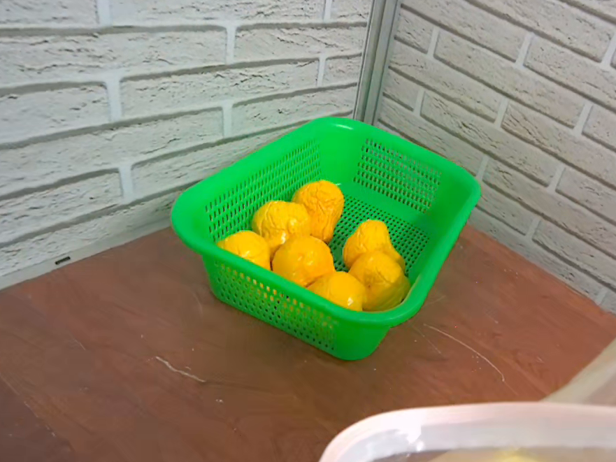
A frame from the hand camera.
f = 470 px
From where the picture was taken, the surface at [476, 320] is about 22.2in away.
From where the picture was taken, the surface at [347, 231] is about 26.6in away.
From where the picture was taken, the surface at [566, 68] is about 23.4in away.
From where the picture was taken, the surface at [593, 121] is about 23.1in away.
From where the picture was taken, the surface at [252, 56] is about 27.1in away.
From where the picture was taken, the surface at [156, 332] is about 20.3in away.
